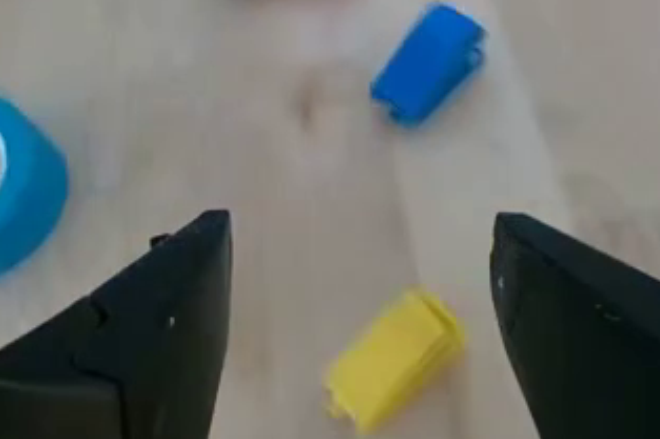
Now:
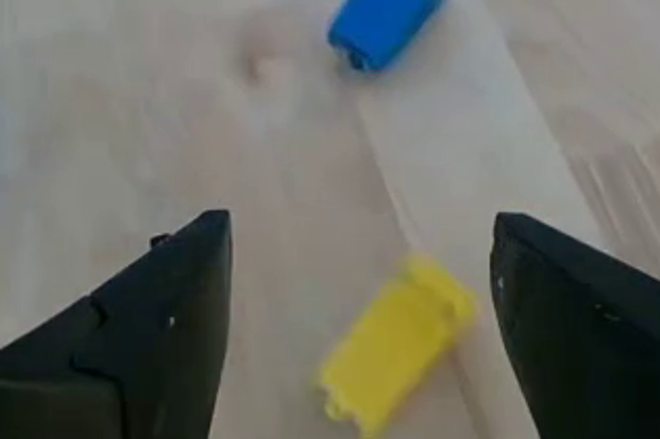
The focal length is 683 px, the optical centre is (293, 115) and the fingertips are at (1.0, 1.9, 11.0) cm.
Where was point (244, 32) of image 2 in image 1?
[303, 82]
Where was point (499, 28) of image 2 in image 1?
[527, 98]
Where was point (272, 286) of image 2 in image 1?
[299, 301]
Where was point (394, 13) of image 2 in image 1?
[427, 76]
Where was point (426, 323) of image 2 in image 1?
[424, 338]
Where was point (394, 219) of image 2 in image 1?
[409, 251]
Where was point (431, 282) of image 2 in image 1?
[434, 305]
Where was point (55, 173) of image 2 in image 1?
[141, 189]
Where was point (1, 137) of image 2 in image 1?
[102, 155]
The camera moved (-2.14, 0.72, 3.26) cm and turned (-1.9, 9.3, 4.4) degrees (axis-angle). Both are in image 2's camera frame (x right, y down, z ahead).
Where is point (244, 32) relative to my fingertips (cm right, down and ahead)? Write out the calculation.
Match in image 1: (303, 82)
Lens distortion: small
Corrected for the turn = (303, 82) rotated by (1.9, -9.3, -4.4) degrees = (188, 62)
Parallax in x = 188 - 244 = -56 px
Pixels from centre = 188 - 293 = -105 px
Depth = (focal length · move right - pixels from centre · move ahead) / parallax = (683 · (-2.14) - (-105) · 3.26) / (-56) = (-1461.62 - (-342.3)) / (-56) = -1119.32 / (-56) = 20.0 cm
Right of the camera = (x - centre x) · depth / focal length = (244 - 293) · 20.0 / 683 = -1.4 cm
Down from the camera = (y - centre y) · depth / focal length = (32 - 115) · 20.0 / 683 = -2.4 cm
From the fingertips = (right, down, depth) - fingertips = (-1.4, -2.4, 20.0) - (1.0, 1.9, 11.0) = (-2.4, -4.3, 9.0) cm
If I closed now, would that point be between the fingertips? no
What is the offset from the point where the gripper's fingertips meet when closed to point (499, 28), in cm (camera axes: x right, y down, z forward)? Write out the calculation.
Match in image 1: (527, 98)
Lens distortion: small
Corrected for the turn = (527, 98) rotated by (1.9, -9.3, -4.4) degrees = (406, 63)
Parallax in x = 406 - 499 = -93 px
Pixels from centre = 406 - 293 = 113 px
Depth = (focal length · move right - pixels from centre · move ahead) / parallax = (683 · (-2.14) - 113 · 3.26) / (-93) = (-1461.62 - 368.38) / (-93) = -1830 / (-93) = 19.7 cm
Right of the camera = (x - centre x) · depth / focal length = (499 - 293) · 19.7 / 683 = 5.9 cm
Down from the camera = (y - centre y) · depth / focal length = (28 - 115) · 19.7 / 683 = -2.5 cm
From the fingertips = (right, down, depth) - fingertips = (5.9, -2.5, 19.7) - (1.0, 1.9, 11.0) = (4.9, -4.4, 8.7) cm
If I closed now, would that point be between the fingertips? no
